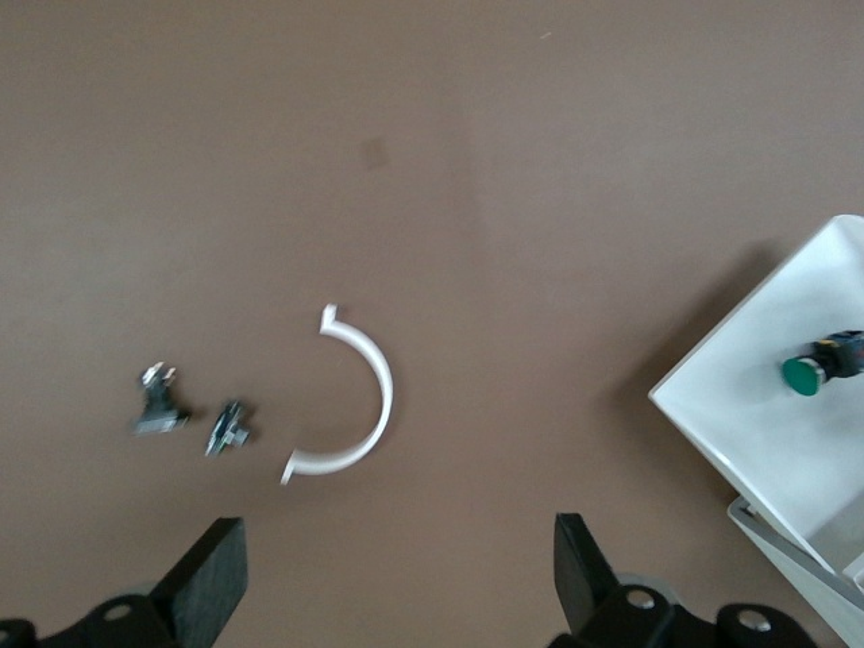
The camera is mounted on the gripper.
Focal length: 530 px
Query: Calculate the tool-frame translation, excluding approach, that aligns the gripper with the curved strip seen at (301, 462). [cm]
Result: left 13.8 / down 11.8
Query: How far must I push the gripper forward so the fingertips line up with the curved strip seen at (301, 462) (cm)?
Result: 39.9
